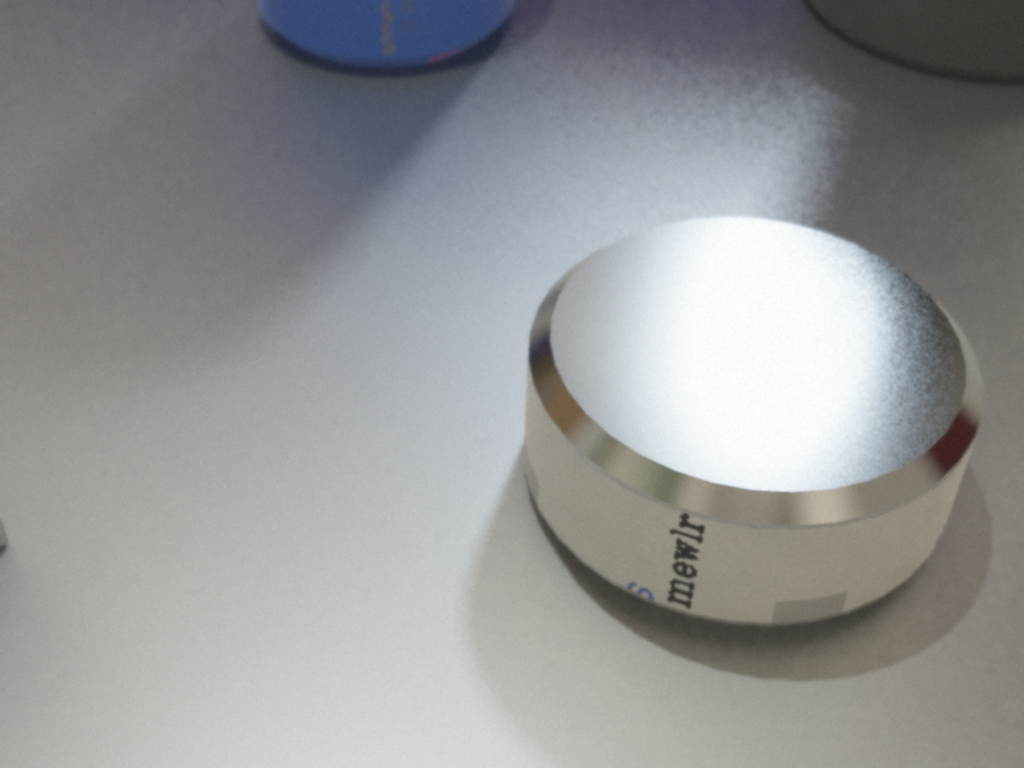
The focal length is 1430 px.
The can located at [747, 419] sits twenty-five centimetres from the camera.
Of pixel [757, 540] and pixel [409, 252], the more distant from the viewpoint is pixel [409, 252].
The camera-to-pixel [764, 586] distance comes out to twenty-five centimetres.
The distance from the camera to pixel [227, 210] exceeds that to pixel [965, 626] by nine centimetres.
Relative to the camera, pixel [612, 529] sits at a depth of twenty-five centimetres.
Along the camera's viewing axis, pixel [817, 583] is twenty-five centimetres out.
